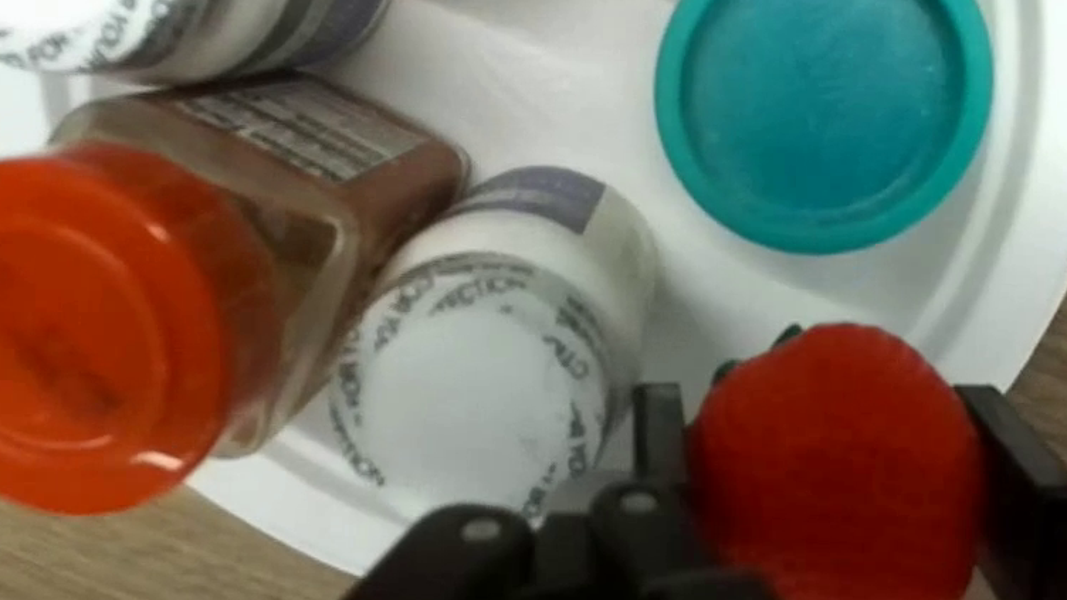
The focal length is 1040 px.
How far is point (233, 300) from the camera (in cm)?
12.6
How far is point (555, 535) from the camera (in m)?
0.126
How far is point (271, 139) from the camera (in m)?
0.159
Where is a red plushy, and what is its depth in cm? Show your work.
Location: (846, 505)
Endpoints: (729, 372), (965, 589)
Span in pixels = sqrt((965 - 729)^2 + (589 - 372)^2) = 321 px
Actual span: about 4.4 cm
Depth = focal length * actual span / span in pixels = 1040 * 4.4 / 321 = 14.3 cm
